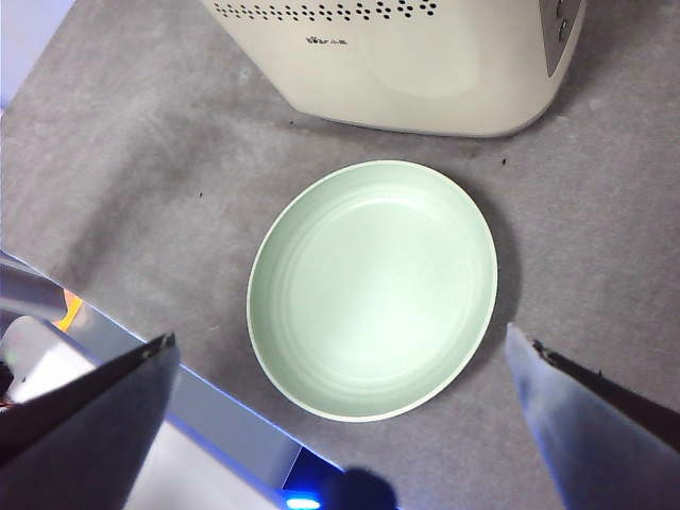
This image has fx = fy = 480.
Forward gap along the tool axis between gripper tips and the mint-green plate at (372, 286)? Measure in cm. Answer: 22.5
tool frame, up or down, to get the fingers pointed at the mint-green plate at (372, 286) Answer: down
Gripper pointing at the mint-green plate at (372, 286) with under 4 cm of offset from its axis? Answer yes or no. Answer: No.
